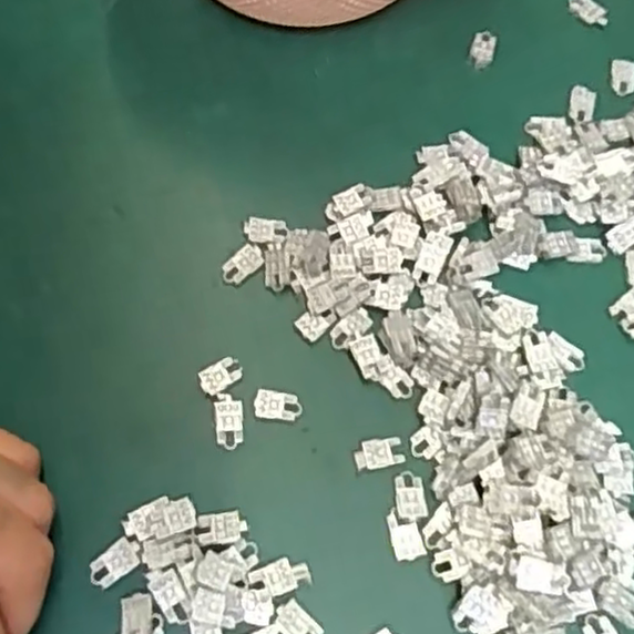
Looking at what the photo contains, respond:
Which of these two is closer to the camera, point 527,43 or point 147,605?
point 147,605

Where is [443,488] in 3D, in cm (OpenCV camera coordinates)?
(3.5, 4.9, 23.5)

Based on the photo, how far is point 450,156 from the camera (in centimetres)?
27.4

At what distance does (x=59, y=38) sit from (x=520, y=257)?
18.6 centimetres

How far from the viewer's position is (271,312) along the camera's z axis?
25.2 cm

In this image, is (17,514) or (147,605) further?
(147,605)

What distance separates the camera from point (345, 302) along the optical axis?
0.250 meters

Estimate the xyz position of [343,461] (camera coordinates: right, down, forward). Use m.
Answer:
(0.006, 0.043, 0.239)

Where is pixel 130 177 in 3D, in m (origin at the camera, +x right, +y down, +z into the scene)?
(-0.067, -0.049, 0.261)

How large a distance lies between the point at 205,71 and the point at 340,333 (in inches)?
4.41

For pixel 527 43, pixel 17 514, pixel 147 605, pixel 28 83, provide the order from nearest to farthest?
1. pixel 17 514
2. pixel 147 605
3. pixel 28 83
4. pixel 527 43

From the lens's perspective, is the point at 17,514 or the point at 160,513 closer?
the point at 17,514

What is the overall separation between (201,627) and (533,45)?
235 millimetres

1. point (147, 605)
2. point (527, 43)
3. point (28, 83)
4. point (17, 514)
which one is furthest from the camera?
point (527, 43)

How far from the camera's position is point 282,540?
0.230 meters

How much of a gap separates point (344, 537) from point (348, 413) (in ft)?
0.117

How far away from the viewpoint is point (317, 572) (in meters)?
0.228

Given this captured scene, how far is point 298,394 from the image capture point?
244 mm

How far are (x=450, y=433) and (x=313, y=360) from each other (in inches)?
1.83

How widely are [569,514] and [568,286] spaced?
0.248 feet

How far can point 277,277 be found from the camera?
0.830 ft

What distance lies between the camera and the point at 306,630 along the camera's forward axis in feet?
0.728

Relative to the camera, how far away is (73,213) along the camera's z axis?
0.254 m
